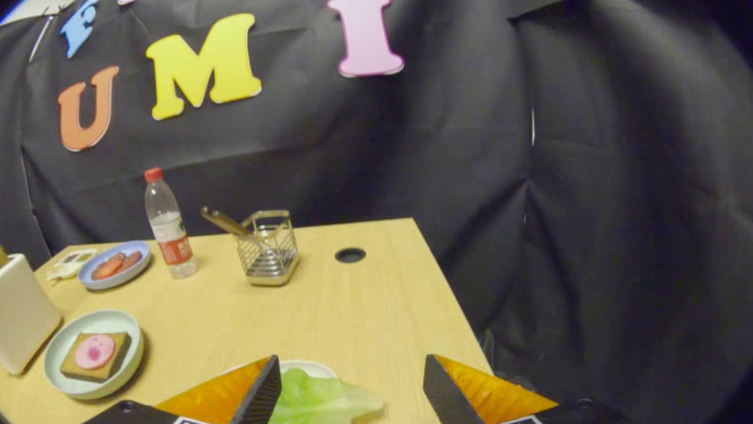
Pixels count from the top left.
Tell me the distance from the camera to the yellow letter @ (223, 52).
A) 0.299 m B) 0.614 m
B
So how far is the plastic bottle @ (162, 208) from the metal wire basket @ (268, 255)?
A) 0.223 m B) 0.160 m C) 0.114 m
A
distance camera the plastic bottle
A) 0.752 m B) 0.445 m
B
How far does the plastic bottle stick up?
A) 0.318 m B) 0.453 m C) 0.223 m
C
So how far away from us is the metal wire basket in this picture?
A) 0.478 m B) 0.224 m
A
